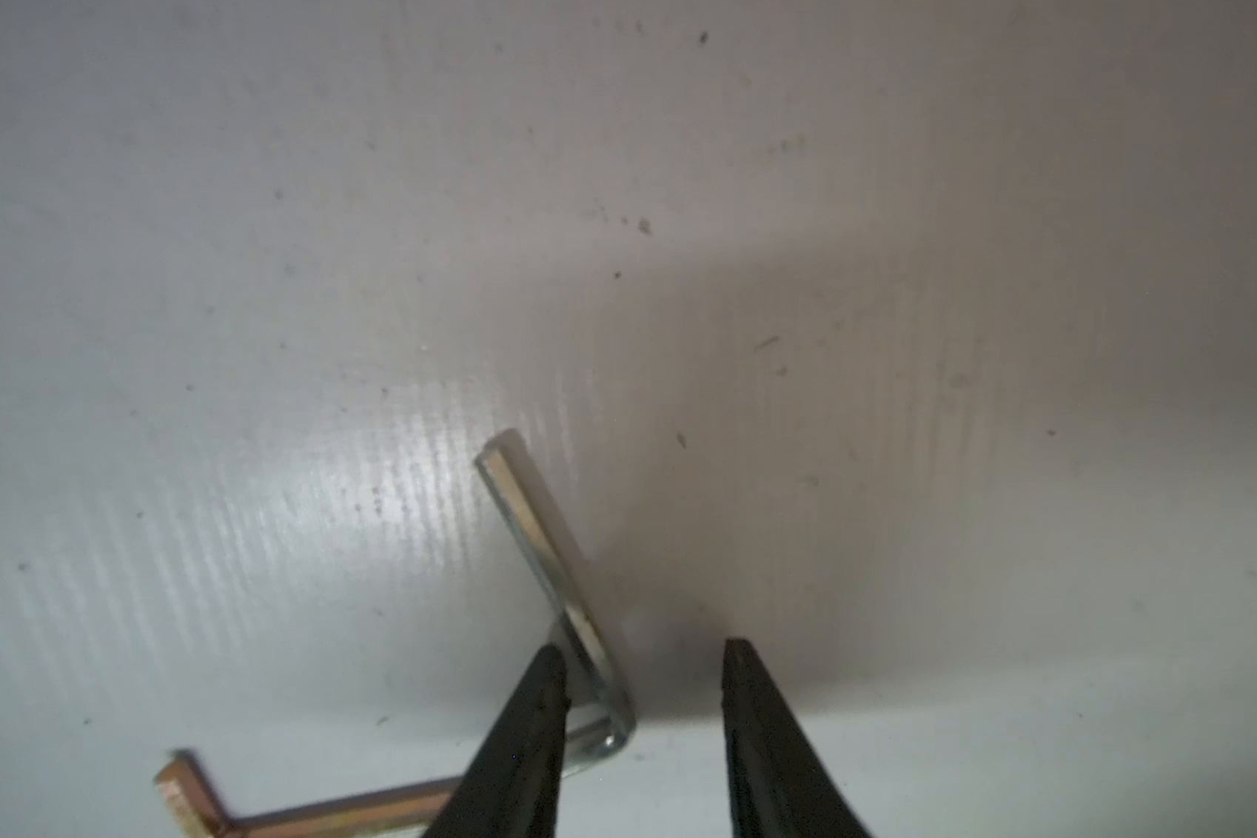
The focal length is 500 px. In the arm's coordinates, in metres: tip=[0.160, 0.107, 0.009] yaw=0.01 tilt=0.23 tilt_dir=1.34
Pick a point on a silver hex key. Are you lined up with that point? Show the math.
Silver hex key: pixel (547, 547)
Spot straight below the gripper: (636, 656)
Gap right in the image: about -0.016 m
Gap up in the image: about 0.024 m
Image right, in the arm's axes = (cos(yaw), sin(yaw)) = (cos(0.01), sin(0.01)) = (1.000, 0.010)
Image up, in the arm's axes = (-sin(yaw), cos(yaw)) = (-0.010, 1.000)
Move = gap right * image right + gap up * image up = -0.016 * (1.000, 0.010) + 0.024 * (-0.010, 1.000) = (-0.016, 0.024) m
New position = tip + move = (0.160, 0.107) + (-0.016, 0.024) = (0.144, 0.131) m
Length of the move = sqrt((-0.016)^2 + 0.024^2) = 0.029 m
Lined up (within 0.02 m)? 0.029 >= 0.02, so no
